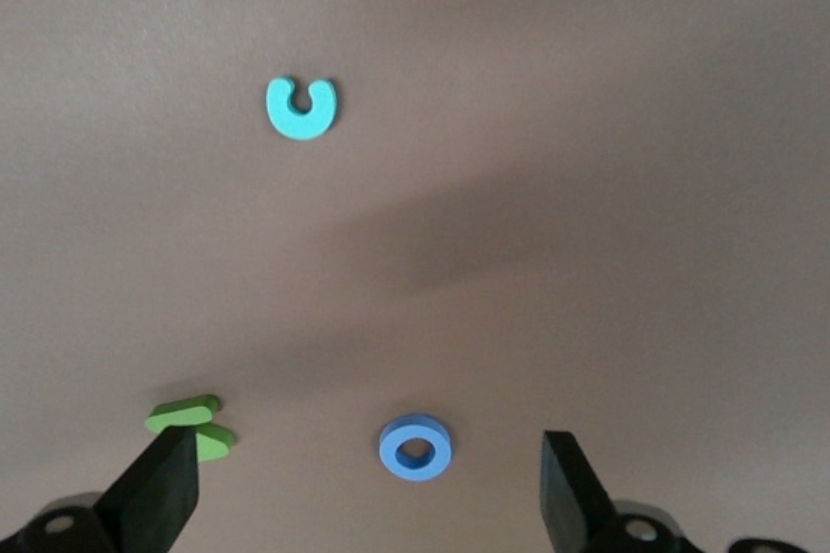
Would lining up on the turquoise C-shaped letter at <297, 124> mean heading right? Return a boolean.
false

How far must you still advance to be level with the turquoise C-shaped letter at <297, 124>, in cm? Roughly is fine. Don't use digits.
six centimetres

